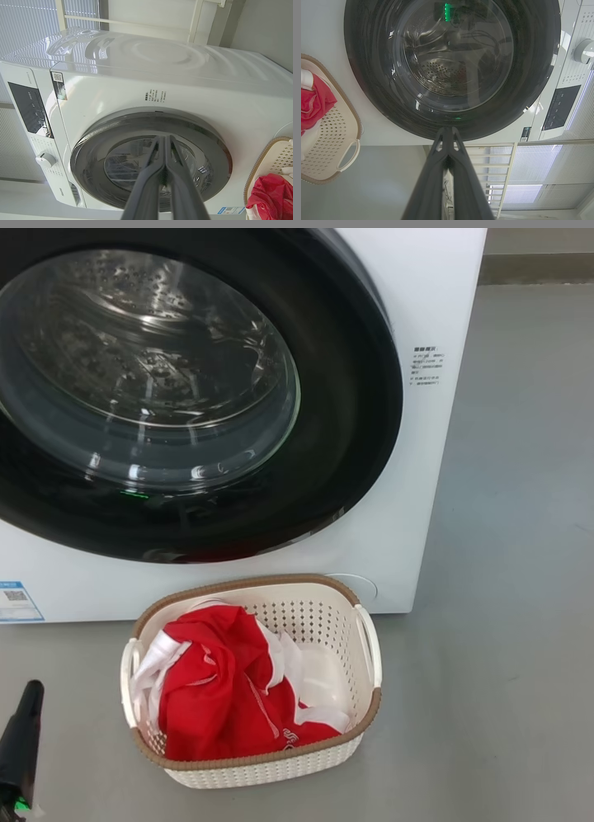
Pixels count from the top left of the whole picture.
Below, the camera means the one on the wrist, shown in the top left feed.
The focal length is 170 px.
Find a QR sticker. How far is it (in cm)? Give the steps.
Position in the image: (58, 85)
Edges: (56, 72), (61, 99)
Size in the image = sqrt((61 - 56)^2 + (99 - 72)^2) = 27 px
Physical size ≈ 6.5 cm
Distance from the camera = focal length * physical size / size in the image = 170 * 6.5 / 27 = 40.9 cm
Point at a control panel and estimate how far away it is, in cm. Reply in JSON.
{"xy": [30, 108], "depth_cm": 43.9}
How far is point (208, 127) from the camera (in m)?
0.432
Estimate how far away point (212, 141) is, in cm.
43.6
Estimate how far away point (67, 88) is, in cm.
39.9
